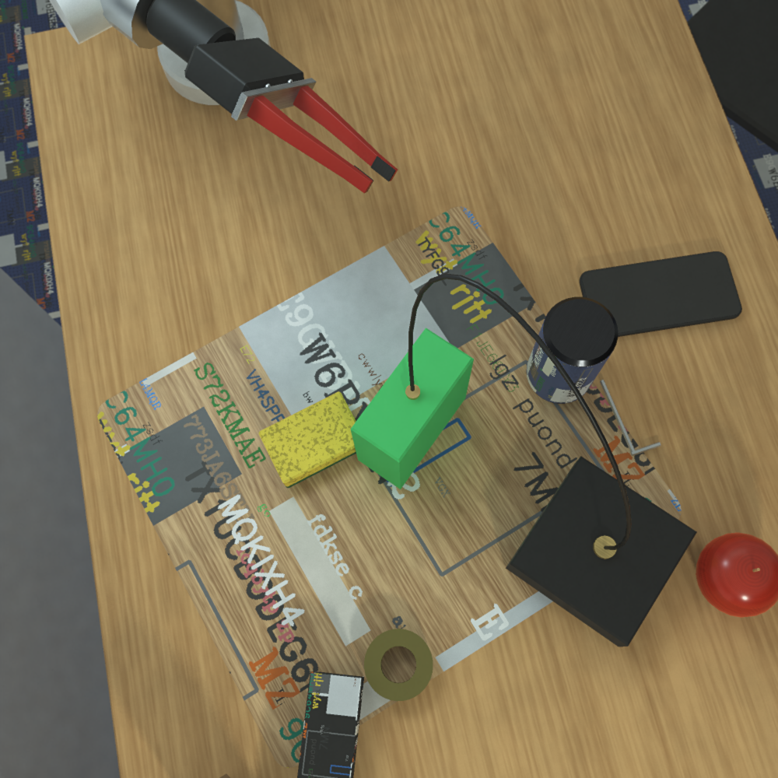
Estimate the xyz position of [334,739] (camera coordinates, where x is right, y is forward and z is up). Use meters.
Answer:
(-0.046, 0.743, -0.300)

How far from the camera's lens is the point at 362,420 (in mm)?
741

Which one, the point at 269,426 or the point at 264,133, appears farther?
the point at 264,133

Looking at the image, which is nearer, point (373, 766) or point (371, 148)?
point (371, 148)

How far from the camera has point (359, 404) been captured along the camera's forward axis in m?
0.87

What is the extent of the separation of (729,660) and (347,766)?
0.36 meters

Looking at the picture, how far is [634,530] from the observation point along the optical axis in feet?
2.59

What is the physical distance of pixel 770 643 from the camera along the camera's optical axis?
2.610 ft

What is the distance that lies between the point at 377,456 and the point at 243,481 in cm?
16.0

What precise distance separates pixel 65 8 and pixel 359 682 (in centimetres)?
60.7

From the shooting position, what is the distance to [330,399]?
2.778 feet

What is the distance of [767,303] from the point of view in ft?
2.94

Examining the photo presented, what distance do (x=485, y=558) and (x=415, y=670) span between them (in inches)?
4.83

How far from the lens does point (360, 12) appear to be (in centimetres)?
101.8

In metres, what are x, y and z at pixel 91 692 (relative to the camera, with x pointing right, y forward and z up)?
(-0.505, 1.472, -0.514)

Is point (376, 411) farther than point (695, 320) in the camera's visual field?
No

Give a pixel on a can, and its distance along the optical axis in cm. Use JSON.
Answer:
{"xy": [575, 346], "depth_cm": 75.7}

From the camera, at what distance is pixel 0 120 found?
2061 mm
